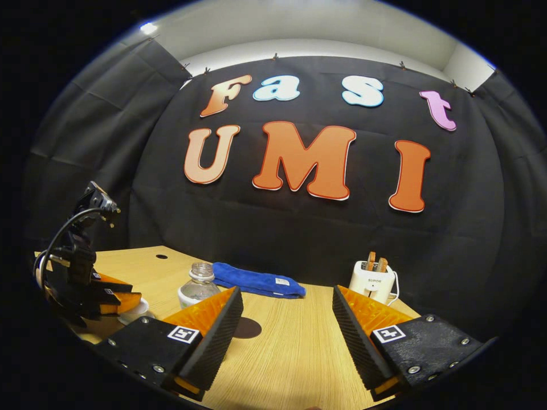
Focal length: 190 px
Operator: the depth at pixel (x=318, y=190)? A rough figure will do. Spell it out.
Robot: Fifty-six centimetres.
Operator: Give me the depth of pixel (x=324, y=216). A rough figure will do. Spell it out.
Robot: Fifty-six centimetres.
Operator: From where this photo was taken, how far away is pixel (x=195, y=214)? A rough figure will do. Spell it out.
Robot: Seventy-two centimetres.
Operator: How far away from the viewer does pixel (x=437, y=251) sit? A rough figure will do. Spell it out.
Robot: Forty-two centimetres.
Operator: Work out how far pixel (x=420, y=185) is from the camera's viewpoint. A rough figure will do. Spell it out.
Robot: Forty-six centimetres.
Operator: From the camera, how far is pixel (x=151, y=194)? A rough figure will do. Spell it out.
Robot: Seventy-seven centimetres.
